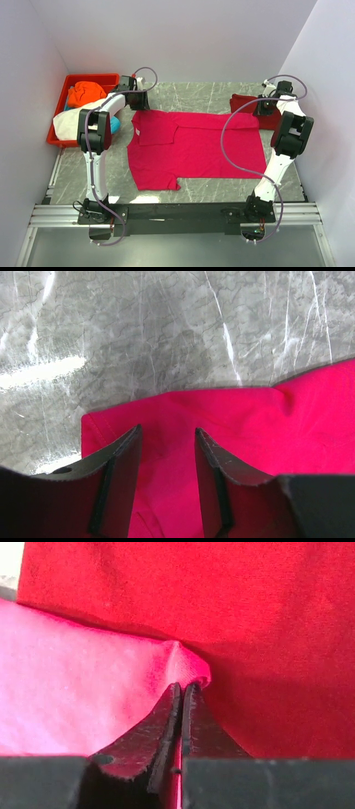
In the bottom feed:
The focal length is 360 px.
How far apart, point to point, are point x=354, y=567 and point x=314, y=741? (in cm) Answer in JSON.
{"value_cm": 7.0}
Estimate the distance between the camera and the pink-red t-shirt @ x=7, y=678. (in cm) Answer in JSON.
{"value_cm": 19.2}
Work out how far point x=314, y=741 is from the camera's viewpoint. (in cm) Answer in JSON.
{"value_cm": 14.9}
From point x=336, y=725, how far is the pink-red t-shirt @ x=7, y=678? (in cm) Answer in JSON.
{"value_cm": 16.0}
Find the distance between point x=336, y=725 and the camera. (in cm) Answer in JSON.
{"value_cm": 14.4}
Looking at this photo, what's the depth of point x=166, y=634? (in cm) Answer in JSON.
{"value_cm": 15.9}
